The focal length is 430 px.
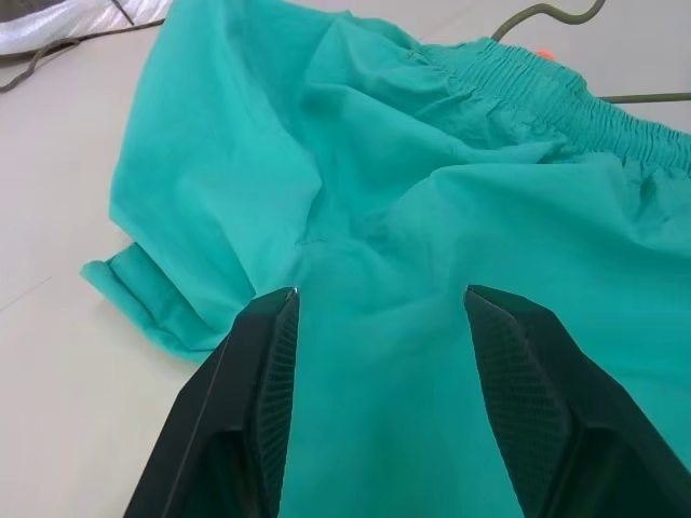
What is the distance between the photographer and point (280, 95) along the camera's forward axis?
233mm

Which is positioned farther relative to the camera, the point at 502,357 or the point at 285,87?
the point at 285,87

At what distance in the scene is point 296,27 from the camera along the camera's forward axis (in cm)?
25.2

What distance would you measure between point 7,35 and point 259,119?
33.9 centimetres

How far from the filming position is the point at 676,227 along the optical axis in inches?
6.66

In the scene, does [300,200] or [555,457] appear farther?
[300,200]

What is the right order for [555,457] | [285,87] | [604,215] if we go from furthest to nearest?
1. [285,87]
2. [604,215]
3. [555,457]

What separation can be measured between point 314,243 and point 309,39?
0.152m

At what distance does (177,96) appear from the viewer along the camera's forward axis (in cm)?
20.8

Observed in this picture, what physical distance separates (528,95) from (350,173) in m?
0.092

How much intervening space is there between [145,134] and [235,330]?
16.0 cm

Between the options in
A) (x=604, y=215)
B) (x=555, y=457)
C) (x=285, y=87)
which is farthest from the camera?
(x=285, y=87)

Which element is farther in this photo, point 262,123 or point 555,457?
point 262,123

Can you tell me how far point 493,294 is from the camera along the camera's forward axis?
3.73 inches

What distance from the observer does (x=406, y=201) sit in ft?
0.570

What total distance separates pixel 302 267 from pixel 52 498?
0.374 ft

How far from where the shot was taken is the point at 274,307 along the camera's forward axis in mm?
83

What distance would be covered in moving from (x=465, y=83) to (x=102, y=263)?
7.42 inches

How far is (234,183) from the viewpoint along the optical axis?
190mm

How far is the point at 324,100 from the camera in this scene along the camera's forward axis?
230 mm

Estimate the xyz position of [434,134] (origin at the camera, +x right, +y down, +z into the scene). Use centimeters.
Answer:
(4.1, -5.9, 19.9)

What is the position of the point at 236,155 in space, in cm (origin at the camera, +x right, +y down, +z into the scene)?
(-5.2, -4.9, 20.0)

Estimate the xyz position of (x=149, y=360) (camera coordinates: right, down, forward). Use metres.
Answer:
(-0.078, 0.040, 0.168)
